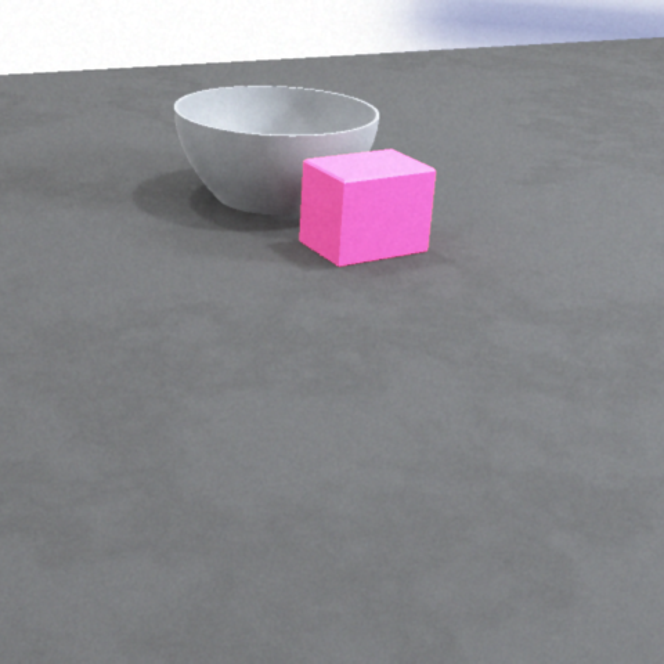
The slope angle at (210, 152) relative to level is 74 deg.
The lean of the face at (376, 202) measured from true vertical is 0 deg.
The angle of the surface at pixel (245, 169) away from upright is 21 deg.
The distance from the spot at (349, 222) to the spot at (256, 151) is 2.6 inches.
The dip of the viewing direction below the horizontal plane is 25 deg.
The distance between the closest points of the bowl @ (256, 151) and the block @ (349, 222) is 0.6 inches.
